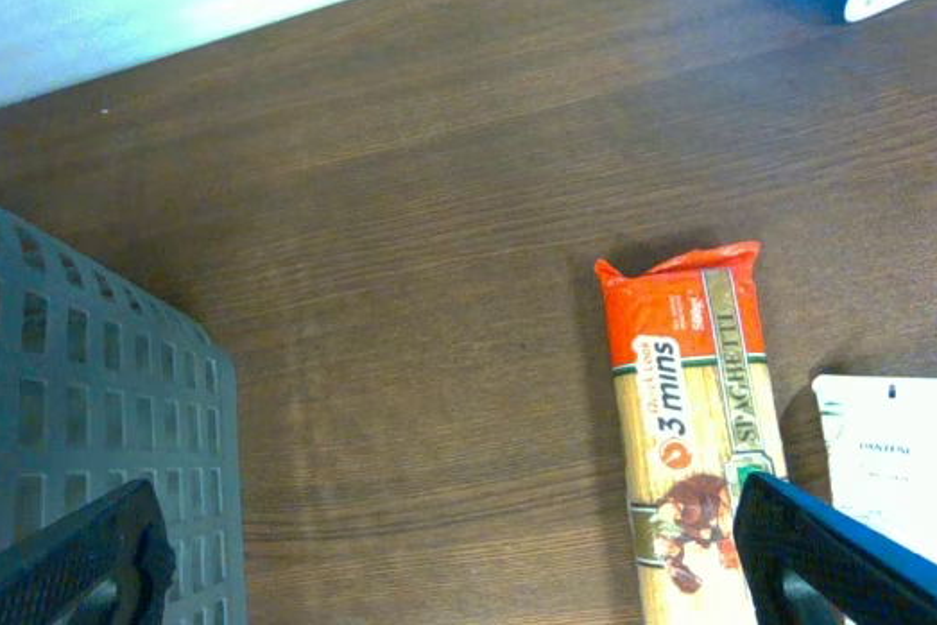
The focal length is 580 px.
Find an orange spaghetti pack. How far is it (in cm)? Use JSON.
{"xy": [685, 321], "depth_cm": 32.6}
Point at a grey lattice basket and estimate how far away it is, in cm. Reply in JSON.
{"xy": [60, 384], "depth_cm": 23.1}
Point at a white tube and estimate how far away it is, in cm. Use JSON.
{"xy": [903, 425], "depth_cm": 29.2}
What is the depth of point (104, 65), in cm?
51.2
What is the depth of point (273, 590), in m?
0.372
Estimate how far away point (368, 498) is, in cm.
37.5
